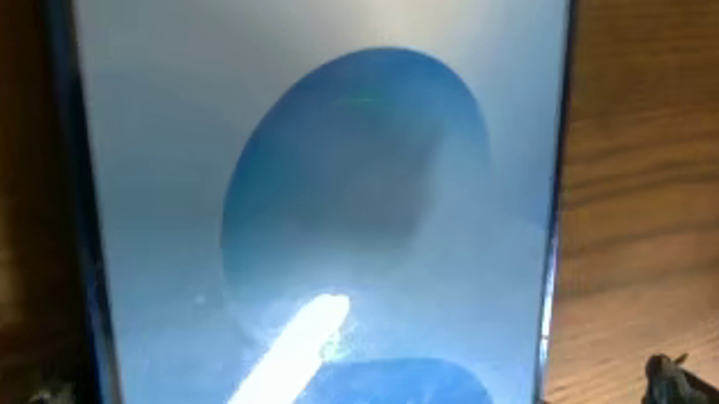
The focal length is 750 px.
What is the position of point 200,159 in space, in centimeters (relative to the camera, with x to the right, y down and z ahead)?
(-1.8, -0.5, 8.7)

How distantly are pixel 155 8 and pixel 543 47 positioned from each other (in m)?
0.06

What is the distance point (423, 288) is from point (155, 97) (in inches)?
1.95

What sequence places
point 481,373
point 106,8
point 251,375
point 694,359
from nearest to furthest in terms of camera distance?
point 106,8 < point 251,375 < point 481,373 < point 694,359

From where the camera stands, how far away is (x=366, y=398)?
112 millimetres

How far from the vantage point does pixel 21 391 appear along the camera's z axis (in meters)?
0.10

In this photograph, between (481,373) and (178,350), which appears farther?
(481,373)

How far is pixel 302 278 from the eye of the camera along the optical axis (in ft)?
0.33

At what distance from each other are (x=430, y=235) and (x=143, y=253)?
0.135ft

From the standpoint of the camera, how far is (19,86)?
85 mm

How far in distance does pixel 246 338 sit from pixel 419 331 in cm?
2.8

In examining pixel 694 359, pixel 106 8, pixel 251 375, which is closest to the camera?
pixel 106 8

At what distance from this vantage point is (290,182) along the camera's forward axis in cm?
9.4

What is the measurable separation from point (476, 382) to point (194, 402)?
0.158 feet

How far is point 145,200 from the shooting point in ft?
0.28

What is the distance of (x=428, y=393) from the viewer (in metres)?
0.12

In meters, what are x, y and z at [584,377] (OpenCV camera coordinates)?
(0.047, 0.037, 0.158)

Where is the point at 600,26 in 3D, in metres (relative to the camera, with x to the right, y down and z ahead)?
(0.043, -0.031, 0.129)

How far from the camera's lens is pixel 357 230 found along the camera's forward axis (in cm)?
10.2

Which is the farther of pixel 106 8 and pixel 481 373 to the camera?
pixel 481 373

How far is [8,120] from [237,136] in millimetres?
26

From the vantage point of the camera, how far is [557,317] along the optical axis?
0.483 feet

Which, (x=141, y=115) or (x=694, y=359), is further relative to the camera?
(x=694, y=359)
